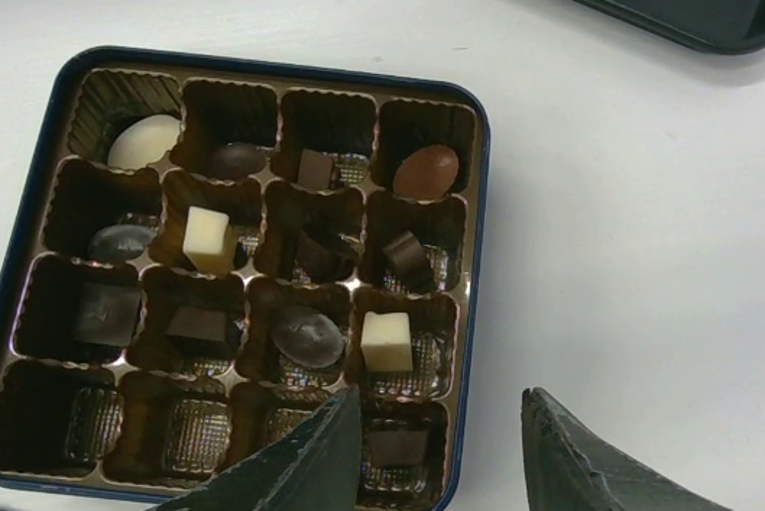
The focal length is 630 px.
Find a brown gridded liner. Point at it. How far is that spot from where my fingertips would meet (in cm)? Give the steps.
Where the fingertips would meet: at (440, 400), depth ~ 15.0 cm
Brown gridded liner: at (127, 420), depth ~ 24.9 cm
Ahead = object depth - fingertip depth = 24.9 - 15.0 = 9.9 cm
Right of the fingertips ~ -12.6 cm
Down from the fingertips ~ 2.0 cm
Distance = sqrt(ahead**2 + right**2 + down**2) = sqrt(9.9**2 + (-12.6)**2 + 2.0**2) = 16.1 cm
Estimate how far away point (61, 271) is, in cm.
25.7
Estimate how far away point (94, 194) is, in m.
0.274
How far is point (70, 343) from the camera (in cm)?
26.8
